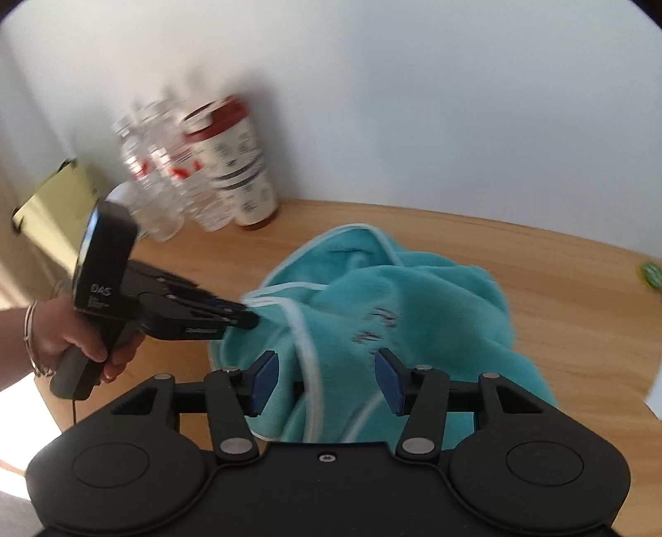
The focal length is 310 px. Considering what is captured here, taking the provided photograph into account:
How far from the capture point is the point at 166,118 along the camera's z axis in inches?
13.49

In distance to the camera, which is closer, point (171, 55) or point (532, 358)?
point (532, 358)

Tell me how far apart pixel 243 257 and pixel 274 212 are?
87 mm

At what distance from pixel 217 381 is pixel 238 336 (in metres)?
0.181

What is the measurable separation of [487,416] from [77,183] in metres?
0.806

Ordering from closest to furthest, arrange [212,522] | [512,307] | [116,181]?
[212,522]
[512,307]
[116,181]

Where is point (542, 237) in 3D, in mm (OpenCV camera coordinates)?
(239, -56, 285)

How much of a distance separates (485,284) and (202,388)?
231 mm

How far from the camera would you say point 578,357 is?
0.665 ft

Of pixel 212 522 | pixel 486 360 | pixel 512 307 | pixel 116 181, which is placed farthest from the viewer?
pixel 116 181

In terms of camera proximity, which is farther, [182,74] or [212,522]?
[182,74]

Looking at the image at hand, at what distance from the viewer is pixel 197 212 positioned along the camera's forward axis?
0.418 metres

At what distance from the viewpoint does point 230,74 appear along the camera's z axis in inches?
12.10

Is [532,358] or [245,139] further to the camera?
[245,139]

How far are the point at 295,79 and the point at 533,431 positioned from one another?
14.55 inches

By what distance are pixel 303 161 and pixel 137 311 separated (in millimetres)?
291

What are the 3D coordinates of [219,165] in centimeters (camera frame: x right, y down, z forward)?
(-13.1, -14.5, 32.8)

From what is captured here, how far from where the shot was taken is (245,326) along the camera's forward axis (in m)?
0.257

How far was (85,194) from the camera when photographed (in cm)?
51.7

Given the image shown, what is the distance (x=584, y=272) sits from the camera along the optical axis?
245 millimetres

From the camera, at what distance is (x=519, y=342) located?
230 millimetres

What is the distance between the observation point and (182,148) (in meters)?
0.341

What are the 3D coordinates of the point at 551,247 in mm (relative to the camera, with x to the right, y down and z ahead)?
(243, -44, 274)
